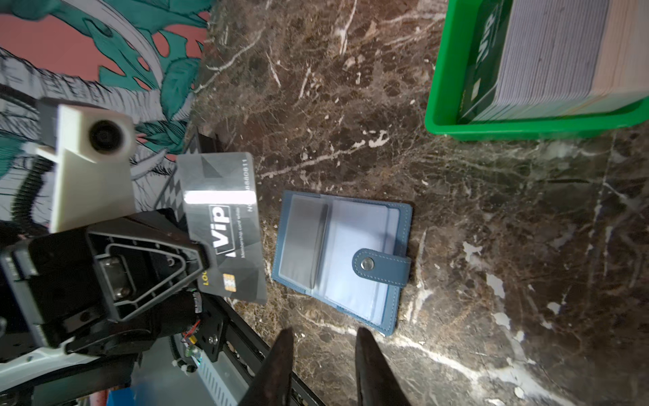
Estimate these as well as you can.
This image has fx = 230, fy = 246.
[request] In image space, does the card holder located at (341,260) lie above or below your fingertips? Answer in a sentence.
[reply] The card holder located at (341,260) appears above the fingertips in the shot.
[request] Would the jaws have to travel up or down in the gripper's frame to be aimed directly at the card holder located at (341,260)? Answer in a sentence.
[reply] You'd move down.
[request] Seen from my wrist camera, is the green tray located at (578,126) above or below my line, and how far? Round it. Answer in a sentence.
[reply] Nudge it 7 cm up.
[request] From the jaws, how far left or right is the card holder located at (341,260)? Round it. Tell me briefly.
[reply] Best guess: 2 cm to the right.
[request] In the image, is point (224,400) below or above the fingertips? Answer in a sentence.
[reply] In the image, point (224,400) is below the fingertips.
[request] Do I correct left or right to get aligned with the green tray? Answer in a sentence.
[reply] I'd say right.
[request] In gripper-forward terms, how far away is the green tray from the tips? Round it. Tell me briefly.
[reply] 5 cm from the fingertips.
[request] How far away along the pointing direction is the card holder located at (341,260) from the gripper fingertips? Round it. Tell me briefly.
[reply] 11 cm forward.
